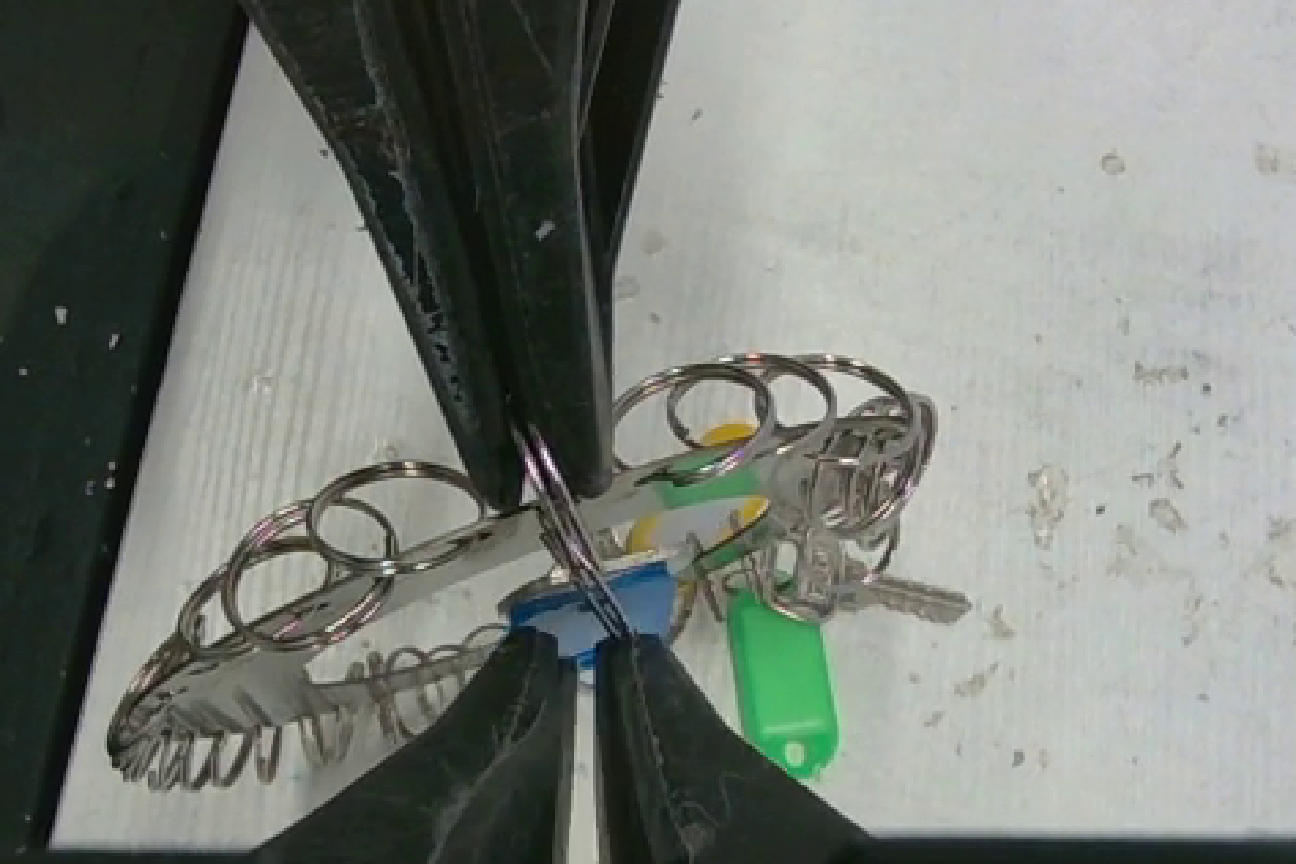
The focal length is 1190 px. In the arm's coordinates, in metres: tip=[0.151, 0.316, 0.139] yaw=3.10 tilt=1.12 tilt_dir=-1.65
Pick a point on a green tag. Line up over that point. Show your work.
Green tag: pixel (777, 646)
Where the gripper would land: (546, 734)
Offset right in the image ≈ 0.056 m
Offset up in the image ≈ 0.021 m
Image right, in the arm's axes = (cos(yaw), sin(yaw)) = (cos(3.10), sin(3.10)) = (-0.999, 0.042)
Image up, in the arm's axes = (-sin(yaw), cos(yaw)) = (-0.042, -0.999)
Move = offset right × image right + offset up × image up = 0.056 × (-0.999, 0.042) + 0.021 × (-0.042, -0.999) = (-0.057, -0.019) m
Target = tip + move = (0.151, 0.316) + (-0.057, -0.019) = (0.094, 0.297) m
Length of the move = √((-0.057)² + (-0.019)²) = 0.060 m
Already lined up (within 0.02 m)? 0.060 ≥ 0.02, so no
